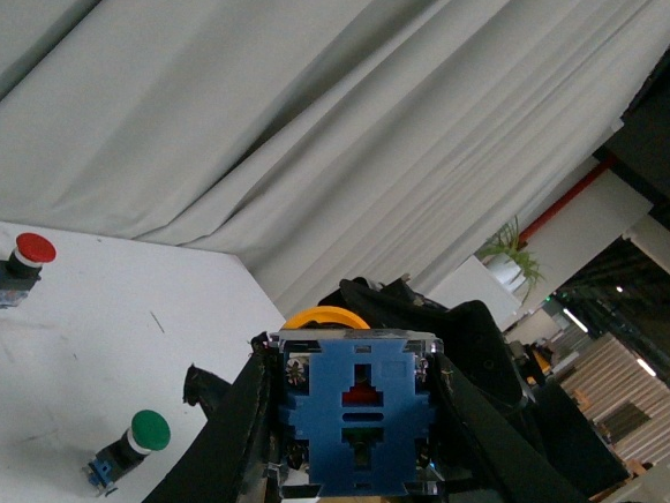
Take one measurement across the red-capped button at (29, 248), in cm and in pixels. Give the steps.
Physical span ≈ 3.3 cm
Endpoints: (17, 248), (53, 248)
Apparent span = 53 − 17 = 36 px
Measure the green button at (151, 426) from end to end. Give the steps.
Physical span ≈ 3.1 cm
Endpoints: (151, 411), (151, 449)
Apparent span = 449 − 411 = 38 px
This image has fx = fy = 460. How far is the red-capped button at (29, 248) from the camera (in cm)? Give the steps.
Depth = focal length × physical span ÷ apparent span = 460 × 3.3 ÷ 36 = 42.2 cm
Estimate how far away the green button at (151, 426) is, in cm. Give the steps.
Depth = focal length × physical span ÷ apparent span = 460 × 3.1 ÷ 38 = 37.5 cm
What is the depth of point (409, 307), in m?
0.20
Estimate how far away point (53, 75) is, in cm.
41.2
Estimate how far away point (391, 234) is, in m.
1.29
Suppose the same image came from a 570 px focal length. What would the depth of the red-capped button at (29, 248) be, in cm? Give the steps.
Depth = focal length × physical span ÷ apparent span = 570 × 3.3 ÷ 36 = 52.2 cm
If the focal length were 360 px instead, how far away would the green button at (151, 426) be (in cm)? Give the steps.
Depth = focal length × physical span ÷ apparent span = 360 × 3.1 ÷ 38 = 29.4 cm
